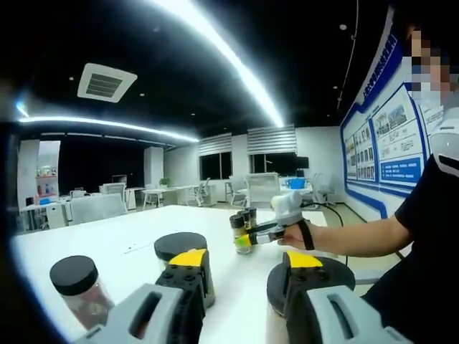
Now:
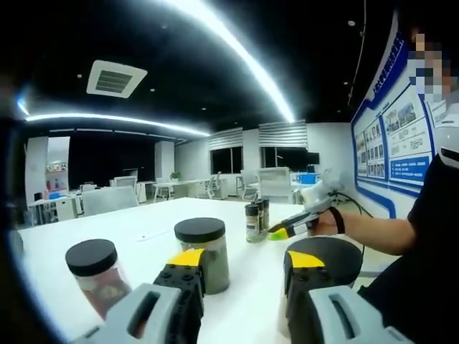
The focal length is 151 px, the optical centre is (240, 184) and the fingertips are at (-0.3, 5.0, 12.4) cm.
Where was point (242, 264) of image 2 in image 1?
[228, 279]
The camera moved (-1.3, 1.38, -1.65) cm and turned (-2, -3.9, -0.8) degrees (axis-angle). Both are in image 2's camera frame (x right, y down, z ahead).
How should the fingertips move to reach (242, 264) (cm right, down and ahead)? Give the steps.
In image 1: (228, 279)
Lens distortion: too large to triangulate
Depth by eye ≈ 30.6 cm
Right of the camera ≈ 0.3 cm
Down from the camera ≈ 18.1 cm
Offset = (right, down, depth) − fingertips = (0.3, 18.1, 30.6) − (-0.3, 5.0, 12.4) = (0.6, 13.1, 18.2) cm
Between the fingers? no
